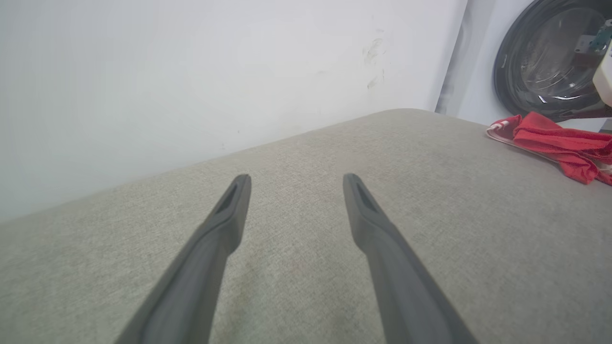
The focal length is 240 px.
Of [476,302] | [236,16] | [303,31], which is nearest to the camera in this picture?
[476,302]

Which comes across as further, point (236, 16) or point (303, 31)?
point (303, 31)

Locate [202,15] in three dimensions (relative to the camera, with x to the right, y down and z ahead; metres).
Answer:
(-0.167, -0.242, 0.377)

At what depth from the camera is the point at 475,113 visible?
3.263ft

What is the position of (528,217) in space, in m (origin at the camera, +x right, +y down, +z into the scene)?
(0.211, 0.051, 0.211)

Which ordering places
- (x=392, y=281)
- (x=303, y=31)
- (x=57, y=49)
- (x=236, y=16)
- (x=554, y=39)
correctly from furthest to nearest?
(x=554, y=39) → (x=303, y=31) → (x=236, y=16) → (x=57, y=49) → (x=392, y=281)

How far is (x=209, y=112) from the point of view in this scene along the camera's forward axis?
0.446m

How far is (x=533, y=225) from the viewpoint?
0.201 meters

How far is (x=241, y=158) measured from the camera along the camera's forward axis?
1.029ft

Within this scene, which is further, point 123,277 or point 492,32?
point 492,32

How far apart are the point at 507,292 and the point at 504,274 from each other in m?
0.014

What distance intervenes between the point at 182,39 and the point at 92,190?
11.41 inches

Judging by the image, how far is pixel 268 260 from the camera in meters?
0.167

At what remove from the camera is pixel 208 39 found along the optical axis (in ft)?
1.300

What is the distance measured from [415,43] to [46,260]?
943mm

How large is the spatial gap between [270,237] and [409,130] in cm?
32.5

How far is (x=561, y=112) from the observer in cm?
87.6

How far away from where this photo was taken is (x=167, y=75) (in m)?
0.380

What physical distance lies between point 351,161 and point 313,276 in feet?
0.556

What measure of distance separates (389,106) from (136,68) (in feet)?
2.357

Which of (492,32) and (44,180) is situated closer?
(44,180)

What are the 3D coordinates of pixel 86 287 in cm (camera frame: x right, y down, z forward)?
(-14.3, 8.2, 14.5)

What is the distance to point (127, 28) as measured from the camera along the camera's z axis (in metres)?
0.327
